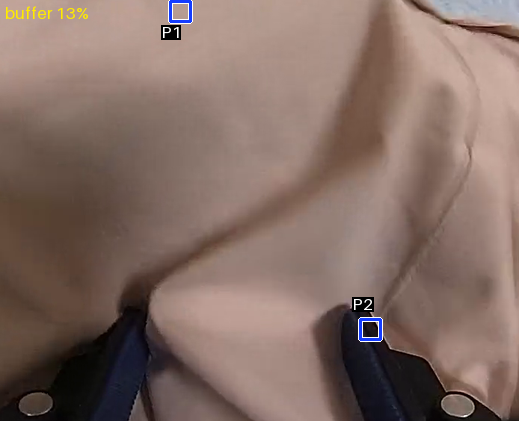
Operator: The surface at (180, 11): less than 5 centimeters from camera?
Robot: no
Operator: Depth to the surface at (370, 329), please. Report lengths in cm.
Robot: 9.6 centimeters
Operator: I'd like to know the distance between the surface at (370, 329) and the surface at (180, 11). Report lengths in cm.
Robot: 8.3 centimeters
